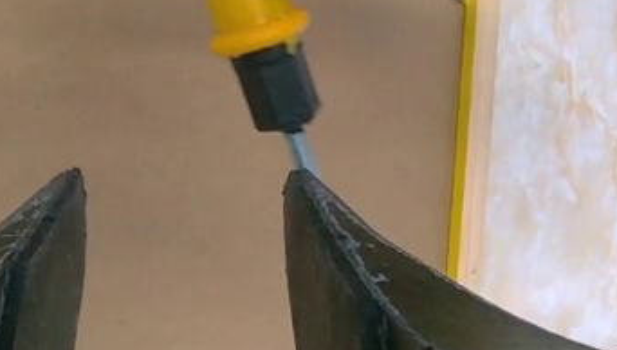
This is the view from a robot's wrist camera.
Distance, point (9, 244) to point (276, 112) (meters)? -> About 0.055 m apart.
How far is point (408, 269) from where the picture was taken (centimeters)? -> Maybe 10.3 cm.
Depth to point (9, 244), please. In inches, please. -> That's 4.0 in.
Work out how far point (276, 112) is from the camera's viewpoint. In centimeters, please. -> Its depth is about 14.0 cm.
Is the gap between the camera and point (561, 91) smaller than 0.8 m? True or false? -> True
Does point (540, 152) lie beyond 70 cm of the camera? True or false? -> False
